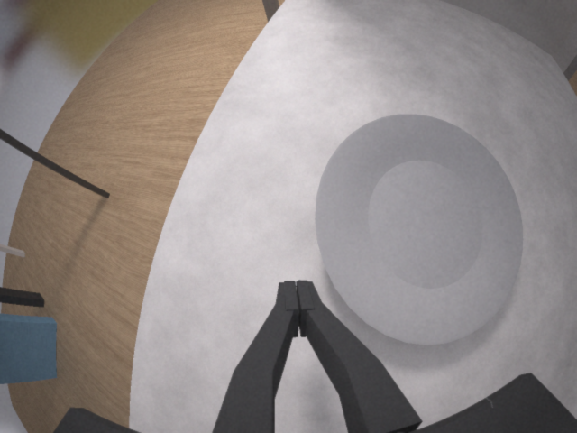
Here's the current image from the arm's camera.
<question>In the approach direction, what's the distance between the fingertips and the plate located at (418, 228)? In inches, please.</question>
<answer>1.7 in along the approach axis.</answer>
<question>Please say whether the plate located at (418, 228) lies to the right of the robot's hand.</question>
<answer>Yes.</answer>
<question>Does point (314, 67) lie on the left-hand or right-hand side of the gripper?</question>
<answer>Right, judging by the image.</answer>
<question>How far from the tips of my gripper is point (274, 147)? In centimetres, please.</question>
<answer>Distance is 15.4 cm.</answer>
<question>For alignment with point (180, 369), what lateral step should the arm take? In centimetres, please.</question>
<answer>It comes to 11.4 cm left.</answer>
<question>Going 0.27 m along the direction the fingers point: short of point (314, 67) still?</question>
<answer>No.</answer>
